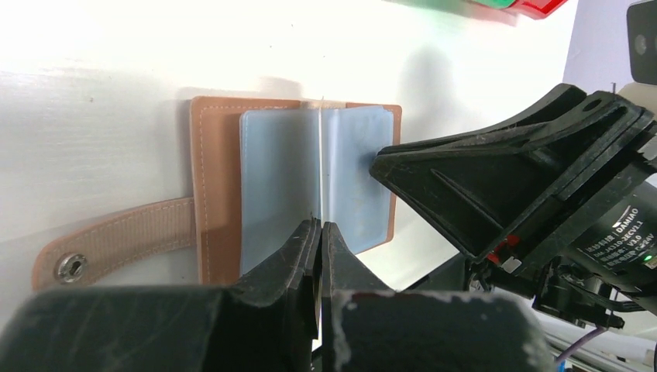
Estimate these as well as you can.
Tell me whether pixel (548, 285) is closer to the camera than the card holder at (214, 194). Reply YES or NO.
NO.
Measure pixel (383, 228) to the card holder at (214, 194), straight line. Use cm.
14 cm.
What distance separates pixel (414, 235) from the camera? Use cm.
31 cm.
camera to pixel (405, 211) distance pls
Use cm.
29 cm.
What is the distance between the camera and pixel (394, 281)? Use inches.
12 in.
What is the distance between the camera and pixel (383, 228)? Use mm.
249 mm.
